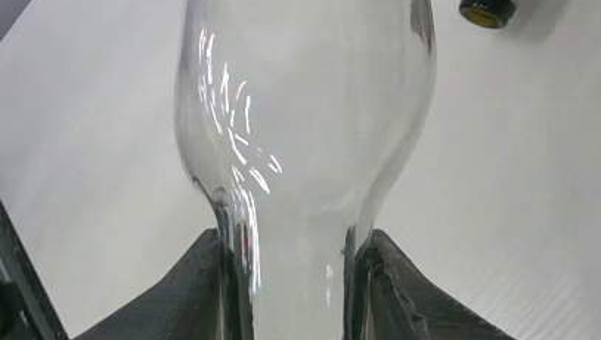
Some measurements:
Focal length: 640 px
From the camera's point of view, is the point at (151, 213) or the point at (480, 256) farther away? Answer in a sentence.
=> As for the point at (480, 256) and the point at (151, 213), the farther away is the point at (151, 213).
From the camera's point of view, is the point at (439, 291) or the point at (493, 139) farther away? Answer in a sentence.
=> As for the point at (493, 139) and the point at (439, 291), the farther away is the point at (493, 139).
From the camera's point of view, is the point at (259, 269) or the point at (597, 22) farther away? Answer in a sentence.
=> As for the point at (597, 22) and the point at (259, 269), the farther away is the point at (597, 22).
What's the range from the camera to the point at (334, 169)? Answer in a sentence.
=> Along the camera's viewing axis, the point at (334, 169) is 0.122 m out.
